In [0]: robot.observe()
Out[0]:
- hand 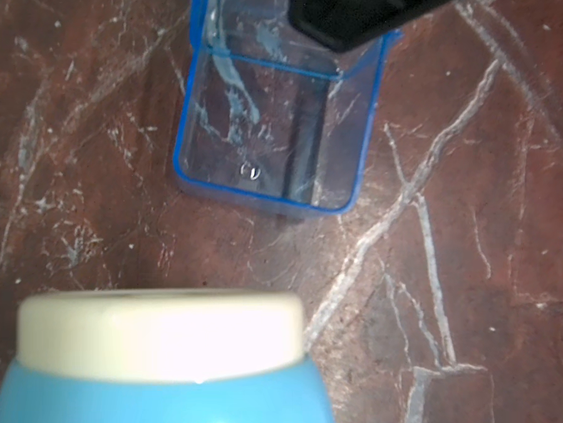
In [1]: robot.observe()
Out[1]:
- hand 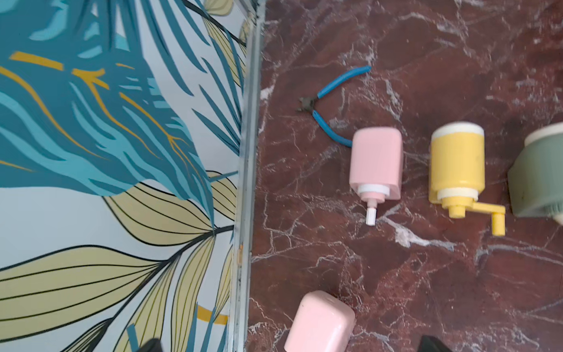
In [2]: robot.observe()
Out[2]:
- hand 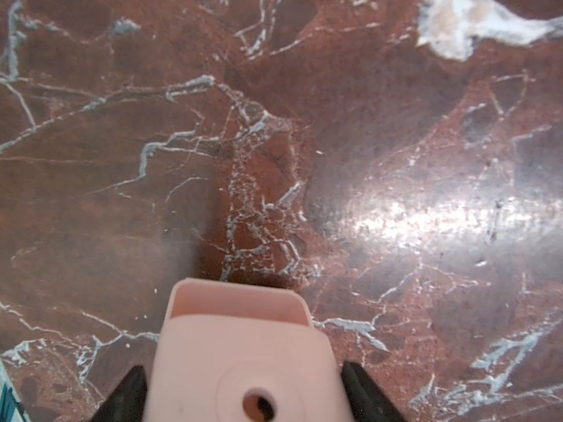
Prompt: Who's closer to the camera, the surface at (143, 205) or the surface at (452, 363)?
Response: Comparing how far the surface at (143, 205) and the surface at (452, 363) are from the camera, the nearer is the surface at (143, 205).

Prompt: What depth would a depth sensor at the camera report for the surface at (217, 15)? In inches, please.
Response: The surface at (217, 15) appears at a camera distance of 4.0 inches.

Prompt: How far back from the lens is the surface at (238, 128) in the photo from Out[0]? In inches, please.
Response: Looking through the camera, the surface at (238, 128) in the photo from Out[0] is about 5.8 inches away.

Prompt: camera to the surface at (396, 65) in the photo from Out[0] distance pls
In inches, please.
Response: The z-distance from the camera to the surface at (396, 65) in the photo from Out[0] is 6.5 inches.

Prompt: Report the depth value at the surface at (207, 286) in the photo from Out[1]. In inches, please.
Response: The distance from the camera to the surface at (207, 286) in the photo from Out[1] is 16.8 inches.

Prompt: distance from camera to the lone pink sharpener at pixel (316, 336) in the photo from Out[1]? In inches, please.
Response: The lone pink sharpener at pixel (316, 336) in the photo from Out[1] has a depth from the camera of 10.8 inches.

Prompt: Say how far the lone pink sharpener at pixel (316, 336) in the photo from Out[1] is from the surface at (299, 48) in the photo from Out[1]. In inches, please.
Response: The surface at (299, 48) in the photo from Out[1] lies at a distance from the lone pink sharpener at pixel (316, 336) in the photo from Out[1] of about 16.8 inches.

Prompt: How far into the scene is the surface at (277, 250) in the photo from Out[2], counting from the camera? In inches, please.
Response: The depth of the surface at (277, 250) in the photo from Out[2] is 5.3 inches.

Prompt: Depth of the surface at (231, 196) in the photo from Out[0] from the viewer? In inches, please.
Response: In camera coordinates, the surface at (231, 196) in the photo from Out[0] has a depth of 5.6 inches.

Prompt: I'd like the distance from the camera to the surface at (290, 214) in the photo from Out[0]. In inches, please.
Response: Along the camera's viewing axis, the surface at (290, 214) in the photo from Out[0] is 5.8 inches out.

